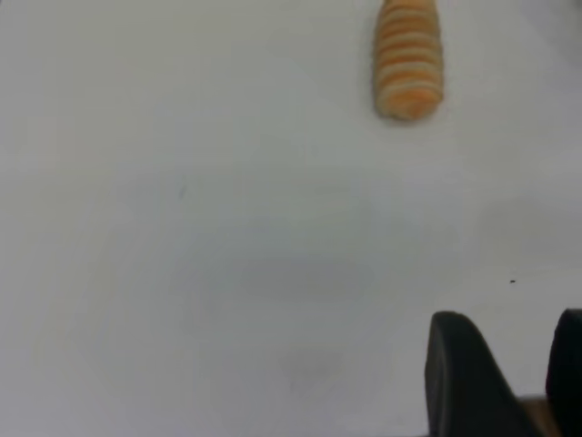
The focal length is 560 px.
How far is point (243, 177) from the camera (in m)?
0.509
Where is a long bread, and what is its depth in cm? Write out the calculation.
Position in the image: (410, 57)
Edges: (373, 60), (443, 60)
Span in the image = 443 - 373 = 70 px
Physical span ≈ 6.5 cm
Distance from the camera = focal length × physical span / span in the image = 560 × 6.5 / 70 = 52.0 cm
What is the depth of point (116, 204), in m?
0.498
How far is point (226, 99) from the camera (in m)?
0.549
